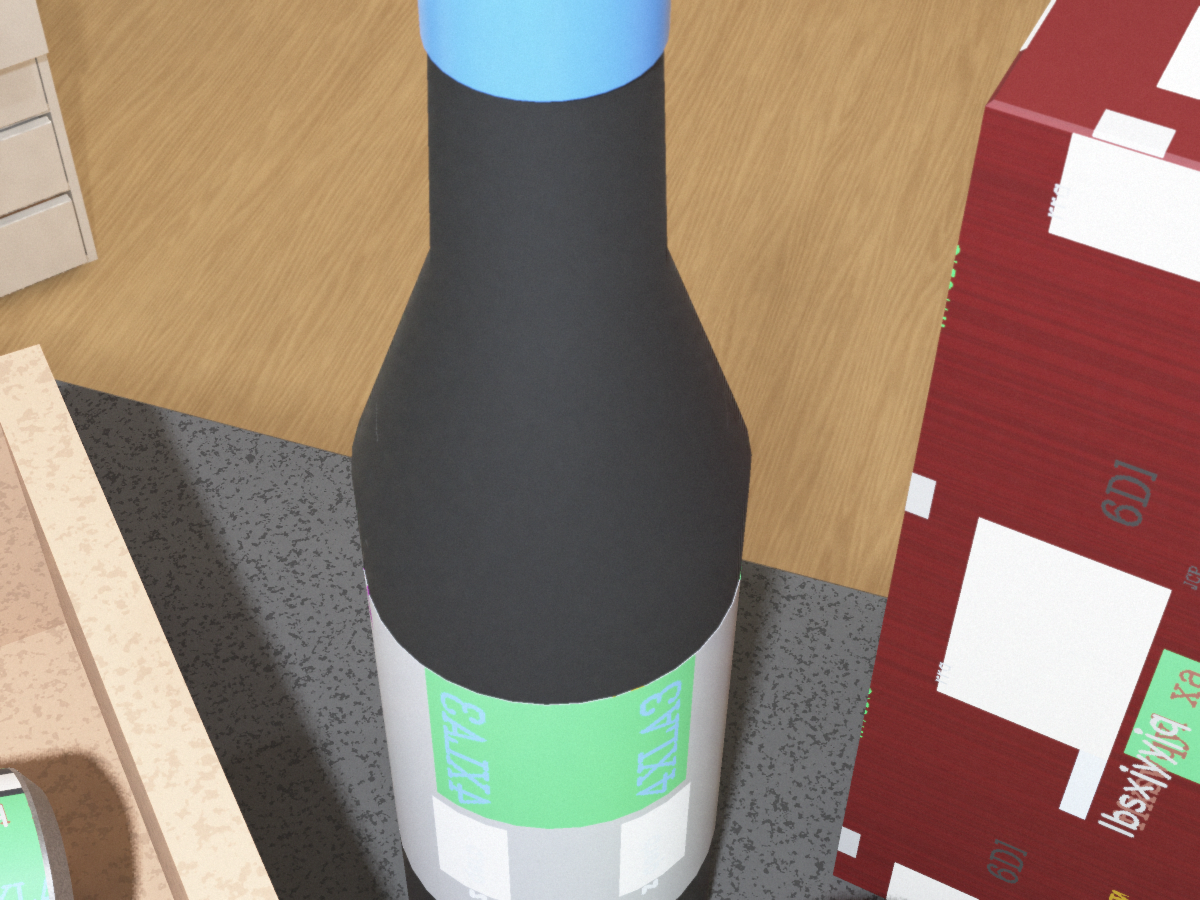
deeper of the point at column 884, row 563 and the point at column 923, row 265	The point at column 923, row 265.
excess range of the point at column 871, row 211 relative to the point at column 329, row 745	154.7 cm.
depth of the point at column 612, row 518	25.6 cm.
depth reading for the point at column 549, row 277	23.4 cm.
viewer distance to the point at column 427, row 42	22.0 cm.
